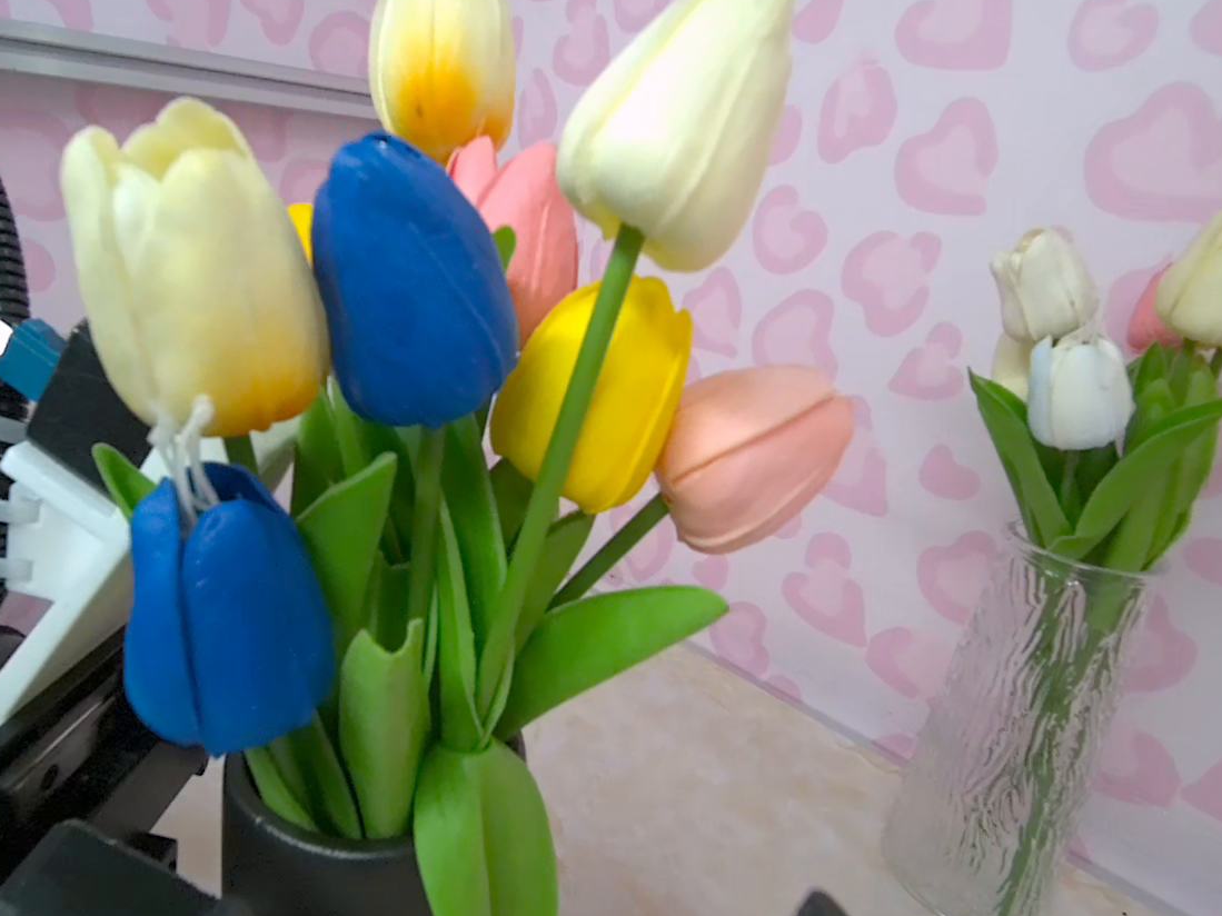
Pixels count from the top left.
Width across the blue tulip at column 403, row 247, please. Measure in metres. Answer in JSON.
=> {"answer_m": 0.029}
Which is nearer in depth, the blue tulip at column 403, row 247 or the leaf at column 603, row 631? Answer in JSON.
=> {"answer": "blue tulip"}
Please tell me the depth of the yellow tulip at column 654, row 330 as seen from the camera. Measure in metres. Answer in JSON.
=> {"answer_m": 0.141}
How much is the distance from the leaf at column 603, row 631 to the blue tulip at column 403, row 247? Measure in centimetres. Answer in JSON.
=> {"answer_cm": 8.5}
